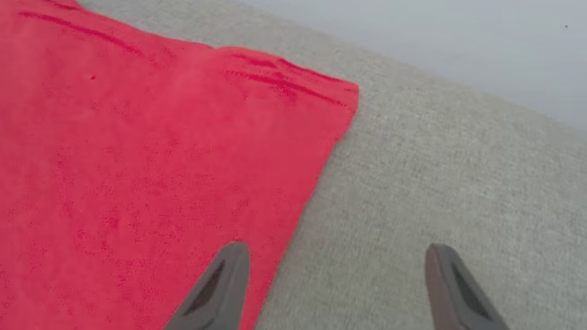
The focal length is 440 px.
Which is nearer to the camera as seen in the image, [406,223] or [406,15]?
[406,223]

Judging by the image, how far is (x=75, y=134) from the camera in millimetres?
232

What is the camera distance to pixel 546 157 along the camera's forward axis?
9.78 inches

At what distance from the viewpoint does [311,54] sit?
28.0cm

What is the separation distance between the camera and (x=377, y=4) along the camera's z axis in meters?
0.410

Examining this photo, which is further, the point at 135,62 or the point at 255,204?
the point at 135,62

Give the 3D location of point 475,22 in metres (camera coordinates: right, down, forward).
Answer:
(0.160, -0.124, 0.382)

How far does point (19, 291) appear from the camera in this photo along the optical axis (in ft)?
0.638

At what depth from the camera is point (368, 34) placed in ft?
1.451

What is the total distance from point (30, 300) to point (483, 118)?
24.9 centimetres

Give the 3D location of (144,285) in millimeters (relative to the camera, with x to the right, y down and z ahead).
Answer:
(-64, 52, 196)

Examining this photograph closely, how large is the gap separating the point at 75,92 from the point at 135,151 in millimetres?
52

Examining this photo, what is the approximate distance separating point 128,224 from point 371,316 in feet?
0.386

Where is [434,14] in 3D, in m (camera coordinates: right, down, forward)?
(0.126, -0.134, 0.393)

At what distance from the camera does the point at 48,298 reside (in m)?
0.193

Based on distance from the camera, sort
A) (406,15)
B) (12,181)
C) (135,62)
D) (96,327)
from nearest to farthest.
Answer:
1. (96,327)
2. (12,181)
3. (135,62)
4. (406,15)

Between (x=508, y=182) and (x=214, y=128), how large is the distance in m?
0.161

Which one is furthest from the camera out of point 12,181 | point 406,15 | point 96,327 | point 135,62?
point 406,15

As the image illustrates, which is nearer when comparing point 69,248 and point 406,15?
point 69,248

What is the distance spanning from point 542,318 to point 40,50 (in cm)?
29.7

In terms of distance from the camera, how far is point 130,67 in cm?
25.7

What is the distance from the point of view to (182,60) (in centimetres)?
26.2

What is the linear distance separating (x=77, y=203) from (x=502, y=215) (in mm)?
208
